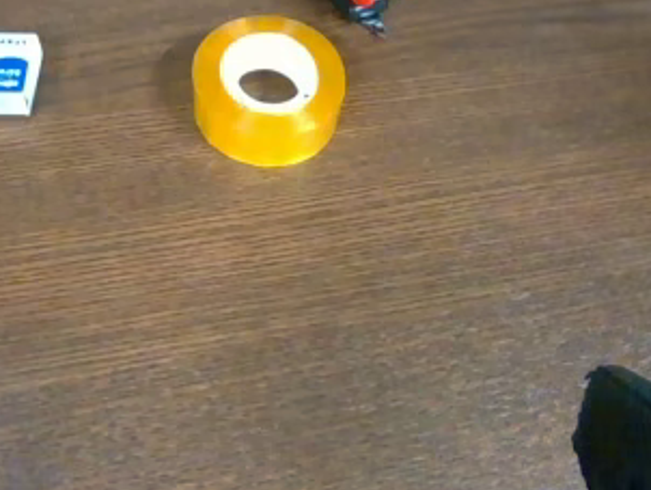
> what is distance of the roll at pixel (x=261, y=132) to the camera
Looks like 9.3 in.
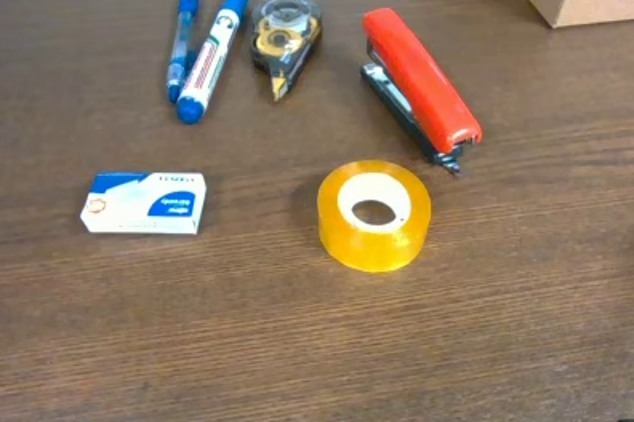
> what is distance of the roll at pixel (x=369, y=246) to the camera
Looks like 9.3 in.
